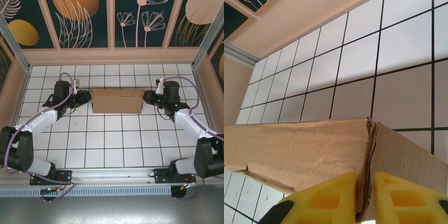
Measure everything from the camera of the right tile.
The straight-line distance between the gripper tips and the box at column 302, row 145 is 60 mm.
